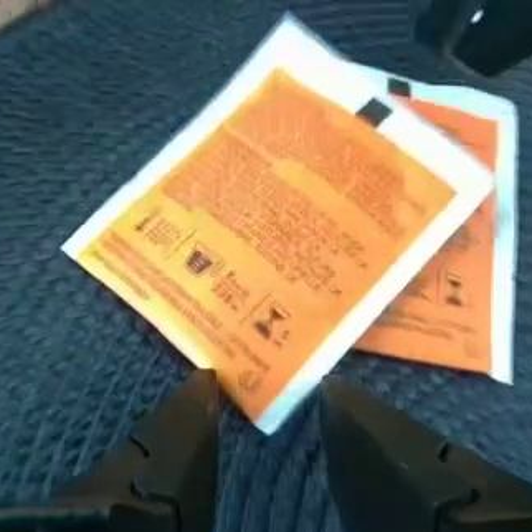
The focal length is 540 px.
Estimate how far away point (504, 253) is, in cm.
13.3
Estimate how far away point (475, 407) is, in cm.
12.2
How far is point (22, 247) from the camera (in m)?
0.124
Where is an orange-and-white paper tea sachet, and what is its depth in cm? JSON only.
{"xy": [291, 209], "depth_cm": 12.1}
